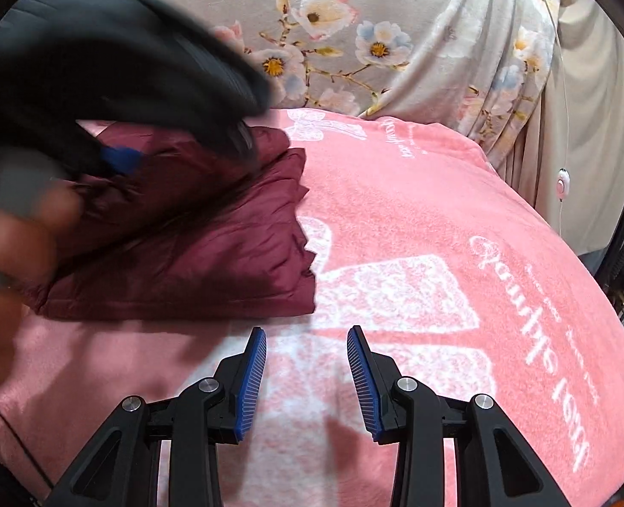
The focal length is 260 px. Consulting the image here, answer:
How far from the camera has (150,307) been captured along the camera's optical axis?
0.483ft

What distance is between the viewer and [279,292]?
15.5 centimetres

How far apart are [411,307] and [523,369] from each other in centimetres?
11.3

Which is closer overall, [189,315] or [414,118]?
[189,315]

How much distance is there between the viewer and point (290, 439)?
0.109m

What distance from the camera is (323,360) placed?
15.0cm

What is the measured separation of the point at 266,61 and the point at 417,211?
61.9cm

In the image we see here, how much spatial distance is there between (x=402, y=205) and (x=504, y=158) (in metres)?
0.660

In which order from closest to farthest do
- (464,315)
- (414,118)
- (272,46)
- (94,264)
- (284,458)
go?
(284,458) → (94,264) → (464,315) → (272,46) → (414,118)

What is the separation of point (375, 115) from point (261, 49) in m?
0.387

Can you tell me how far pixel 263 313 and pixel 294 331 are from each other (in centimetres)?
2.3

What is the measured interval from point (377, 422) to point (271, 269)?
10.9 centimetres

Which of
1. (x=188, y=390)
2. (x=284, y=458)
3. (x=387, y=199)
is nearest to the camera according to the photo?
(x=188, y=390)

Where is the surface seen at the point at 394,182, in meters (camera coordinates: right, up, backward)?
(0.127, 0.111, -0.388)

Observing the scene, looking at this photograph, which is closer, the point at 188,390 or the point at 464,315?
the point at 188,390

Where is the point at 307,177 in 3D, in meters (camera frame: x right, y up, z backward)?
(-0.007, 0.106, -0.361)

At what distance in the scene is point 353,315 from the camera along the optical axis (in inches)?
7.03

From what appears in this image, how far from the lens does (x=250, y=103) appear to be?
0.241ft

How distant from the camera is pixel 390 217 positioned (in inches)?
11.43

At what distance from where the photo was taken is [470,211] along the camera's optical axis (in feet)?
1.156

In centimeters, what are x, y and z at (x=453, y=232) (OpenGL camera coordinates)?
(16.8, 2.7, -28.4)

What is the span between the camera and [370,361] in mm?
88

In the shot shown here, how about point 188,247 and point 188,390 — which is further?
point 188,247
